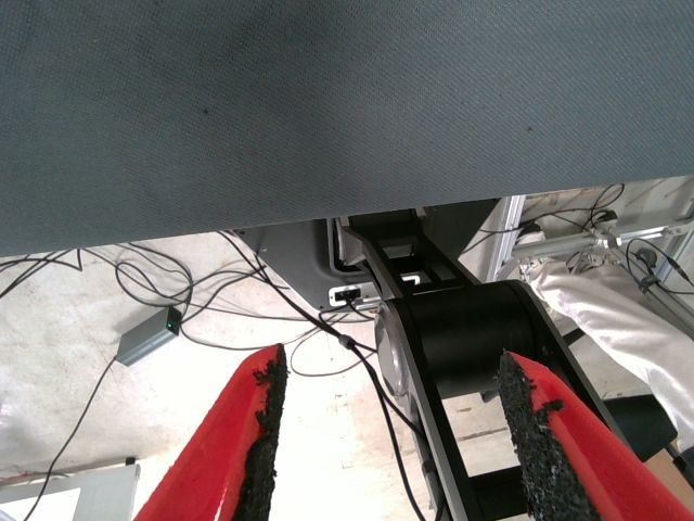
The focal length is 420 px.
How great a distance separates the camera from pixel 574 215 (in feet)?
4.271

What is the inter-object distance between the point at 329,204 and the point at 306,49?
0.161ft

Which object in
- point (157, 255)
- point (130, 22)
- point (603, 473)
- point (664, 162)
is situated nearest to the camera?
point (603, 473)

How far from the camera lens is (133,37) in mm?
104

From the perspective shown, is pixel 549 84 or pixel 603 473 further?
pixel 549 84

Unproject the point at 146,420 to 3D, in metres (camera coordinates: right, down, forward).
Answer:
(-0.807, 0.606, 1.627)

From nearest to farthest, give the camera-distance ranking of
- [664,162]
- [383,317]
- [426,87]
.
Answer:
[426,87]
[664,162]
[383,317]

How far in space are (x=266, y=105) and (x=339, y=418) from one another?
6.635 feet

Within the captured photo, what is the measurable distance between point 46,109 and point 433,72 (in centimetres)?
10.8

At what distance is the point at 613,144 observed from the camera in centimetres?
15.8

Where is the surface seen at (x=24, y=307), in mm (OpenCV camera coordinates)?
(-963, 125, 1217)

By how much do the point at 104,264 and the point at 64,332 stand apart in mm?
311

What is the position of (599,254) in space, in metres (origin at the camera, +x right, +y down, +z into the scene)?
(0.760, -0.032, 1.300)

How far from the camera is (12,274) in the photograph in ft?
3.761

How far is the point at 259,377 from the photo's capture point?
0.257 ft

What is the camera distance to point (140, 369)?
1455 millimetres

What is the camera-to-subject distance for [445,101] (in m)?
0.133

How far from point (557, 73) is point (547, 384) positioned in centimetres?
10.7

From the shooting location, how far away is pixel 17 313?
1.226 meters

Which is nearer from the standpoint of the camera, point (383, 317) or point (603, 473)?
point (603, 473)

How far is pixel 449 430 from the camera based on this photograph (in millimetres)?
368

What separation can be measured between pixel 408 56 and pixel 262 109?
0.147 feet

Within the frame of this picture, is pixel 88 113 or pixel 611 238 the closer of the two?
pixel 88 113
